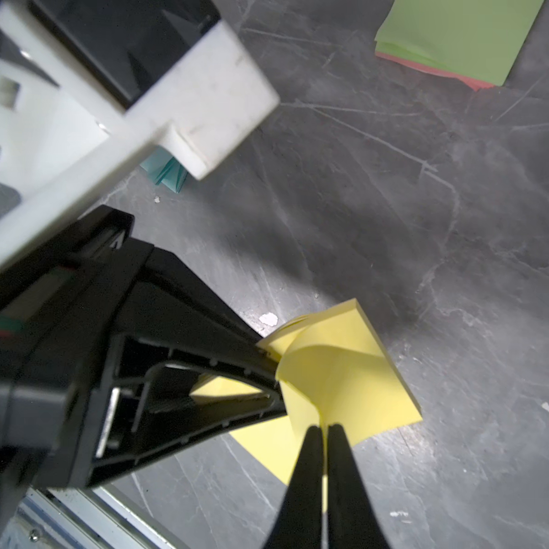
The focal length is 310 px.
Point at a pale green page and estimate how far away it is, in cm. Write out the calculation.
Position in the image: (471, 35)
Opposite edges: (379, 42), (523, 42)
Size in pixels = 523 − 379 = 144 px
True size ≈ 7.5 cm
Distance from the camera = focal length × true size / size in pixels = 310 × 7.5 / 144 = 16.1 cm
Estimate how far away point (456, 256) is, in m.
0.185
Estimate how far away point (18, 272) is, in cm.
8.1
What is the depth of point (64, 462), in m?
0.092
